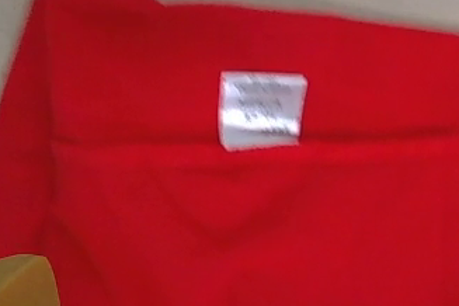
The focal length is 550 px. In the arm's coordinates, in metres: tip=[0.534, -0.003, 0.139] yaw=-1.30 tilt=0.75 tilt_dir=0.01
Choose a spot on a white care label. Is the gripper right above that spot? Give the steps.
White care label: pixel (264, 108)
Going straight down, the gripper lands at: (210, 246)
Gap right in the image ~ 0.020 m
Gap up in the image ~ 0.052 m
Image right, in the arm's axes = (cos(yaw), sin(yaw)) = (cos(-1.30), sin(-1.30)) = (0.267, -0.964)
Image up, in the arm's axes = (-sin(yaw), cos(yaw)) = (0.964, 0.267)
Move = gap right * image right + gap up * image up = 0.020 * (0.267, -0.964) + 0.052 * (0.964, 0.267) = (0.055, -0.005) m
New position = tip + move = (0.534, -0.003) + (0.055, -0.005) = (0.589, -0.008) m
Length of the move = sqrt(0.055**2 + (-0.005)**2) = 0.055 m
Lined up (within 0.02 m)? 0.055 >= 0.02, so no
